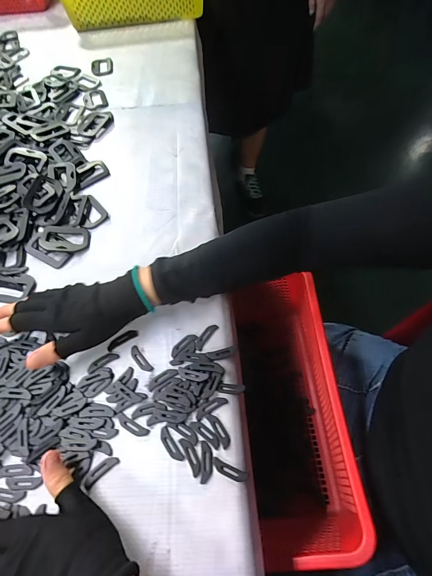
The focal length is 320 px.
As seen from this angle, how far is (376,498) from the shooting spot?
0.353m

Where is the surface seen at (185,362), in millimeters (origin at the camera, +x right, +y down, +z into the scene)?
(-33, 81, 347)

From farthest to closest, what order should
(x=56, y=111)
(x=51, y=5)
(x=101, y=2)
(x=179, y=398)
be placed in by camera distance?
(x=51, y=5) → (x=101, y=2) → (x=56, y=111) → (x=179, y=398)

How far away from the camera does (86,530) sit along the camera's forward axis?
253 mm

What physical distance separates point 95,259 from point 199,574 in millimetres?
351

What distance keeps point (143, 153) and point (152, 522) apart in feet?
1.639

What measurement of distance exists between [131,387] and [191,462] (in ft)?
0.316

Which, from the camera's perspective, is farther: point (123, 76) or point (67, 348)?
point (123, 76)

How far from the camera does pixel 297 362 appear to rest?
511 millimetres

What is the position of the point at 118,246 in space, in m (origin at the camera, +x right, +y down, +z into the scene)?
(-0.133, -0.057, 0.439)

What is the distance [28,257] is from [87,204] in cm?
11.3

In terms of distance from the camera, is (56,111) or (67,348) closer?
(67,348)

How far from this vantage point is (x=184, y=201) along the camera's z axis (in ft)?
1.545

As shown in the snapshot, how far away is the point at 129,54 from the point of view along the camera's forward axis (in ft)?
2.307

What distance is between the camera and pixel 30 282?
41.5 centimetres

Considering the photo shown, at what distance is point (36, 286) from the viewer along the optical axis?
0.417m

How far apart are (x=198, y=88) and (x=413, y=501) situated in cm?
71.2

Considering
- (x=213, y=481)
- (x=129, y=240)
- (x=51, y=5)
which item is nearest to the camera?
(x=213, y=481)

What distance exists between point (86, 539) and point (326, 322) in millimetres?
444

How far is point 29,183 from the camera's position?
19.07 inches

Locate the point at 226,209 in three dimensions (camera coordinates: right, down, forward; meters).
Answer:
(0.049, -0.357, 1.455)

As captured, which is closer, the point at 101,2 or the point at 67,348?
the point at 67,348

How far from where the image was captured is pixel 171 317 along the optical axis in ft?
1.245
